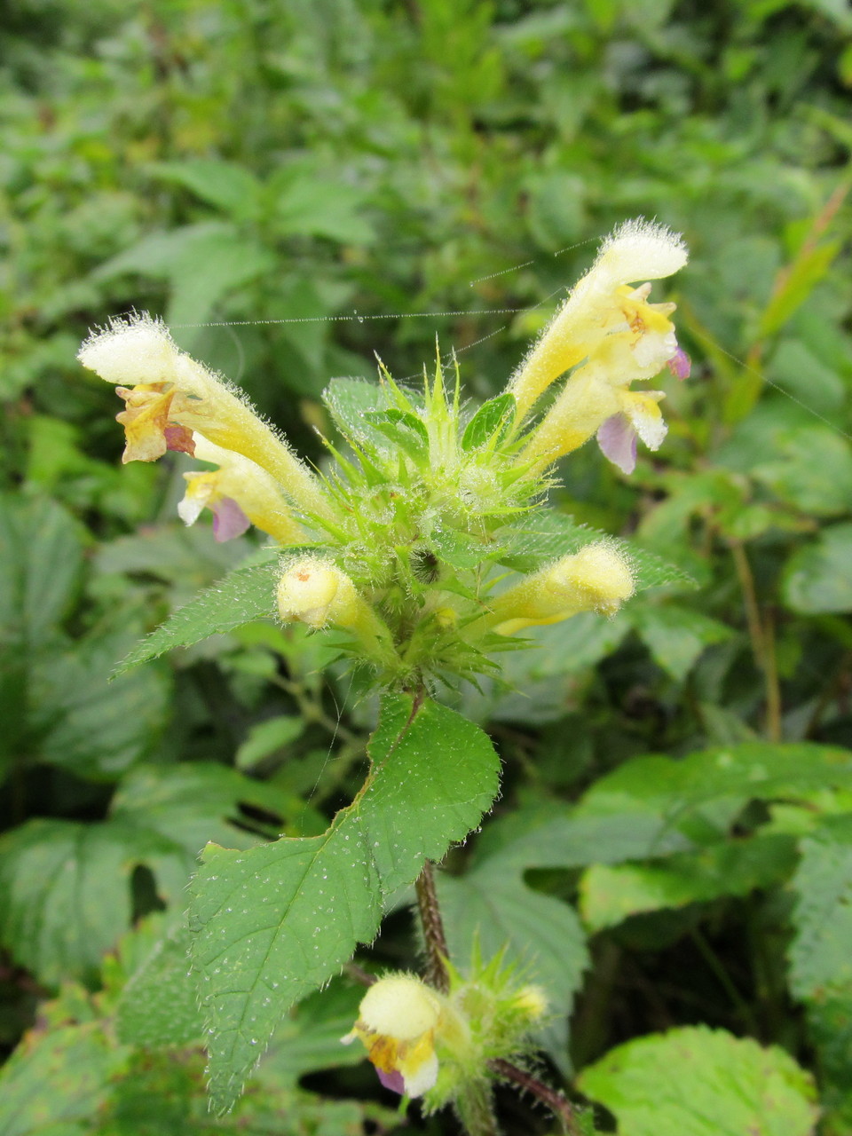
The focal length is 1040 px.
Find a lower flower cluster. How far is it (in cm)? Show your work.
Pixel: (445, 1029)
Endpoints: (344, 1043), (547, 1005)
Size in pixels = sqrt((547 - 344)^2 + (1043 - 1005)^2) = 207 px
Real size: about 2.1 cm
Depth = focal length * real size / size in pixels = 1040 * 2.1 / 207 = 10.6 cm
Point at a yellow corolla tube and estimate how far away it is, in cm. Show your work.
Pixel: (189, 406)
Endpoints: (89, 336), (329, 507)
Size in pixels = sqrt((329 - 89)^2 + (507 - 336)^2) = 295 px
Real size: about 2.9 cm
Depth = focal length * real size / size in pixels = 1040 * 2.9 / 295 = 10.2 cm
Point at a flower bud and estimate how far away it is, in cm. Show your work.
Pixel: (566, 589)
Endpoints: (492, 618), (628, 566)
Size in pixels = sqrt((628 - 492)^2 + (618 - 566)^2) = 146 px
Real size: about 1.4 cm
Depth = focal length * real size / size in pixels = 1040 * 1.4 / 146 = 10.0 cm
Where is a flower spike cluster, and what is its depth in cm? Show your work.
Pixel: (421, 474)
Endpoints: (179, 515), (661, 433)
Size in pixels = sqrt((661 - 179)^2 + (515 - 433)^2) = 489 px
Real size: about 4.7 cm
Depth = focal length * real size / size in pixels = 1040 * 4.7 / 489 = 10.0 cm
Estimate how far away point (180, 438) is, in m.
0.101
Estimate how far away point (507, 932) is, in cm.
13.8
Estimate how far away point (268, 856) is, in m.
0.087
